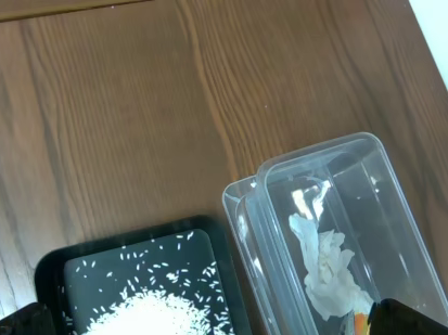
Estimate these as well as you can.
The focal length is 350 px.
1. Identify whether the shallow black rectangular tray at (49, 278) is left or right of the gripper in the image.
left
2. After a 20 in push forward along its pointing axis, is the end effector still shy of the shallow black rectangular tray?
No.
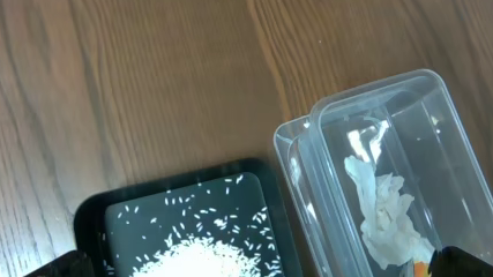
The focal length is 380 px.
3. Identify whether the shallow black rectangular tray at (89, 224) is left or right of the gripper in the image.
left
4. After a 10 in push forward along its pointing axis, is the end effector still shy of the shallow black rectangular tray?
No.
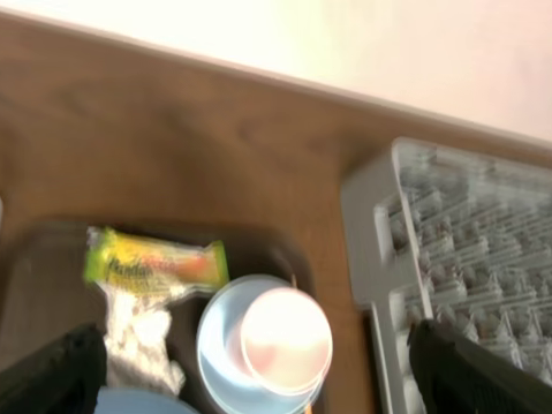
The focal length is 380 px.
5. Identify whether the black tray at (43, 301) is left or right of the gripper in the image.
left
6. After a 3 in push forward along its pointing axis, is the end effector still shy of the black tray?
Yes.
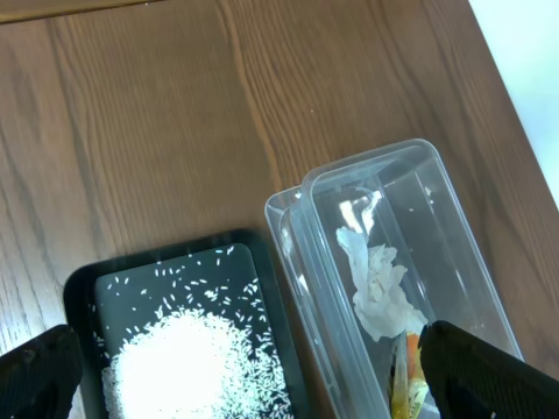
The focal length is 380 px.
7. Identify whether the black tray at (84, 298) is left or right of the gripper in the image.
left
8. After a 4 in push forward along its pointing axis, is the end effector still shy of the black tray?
Yes.
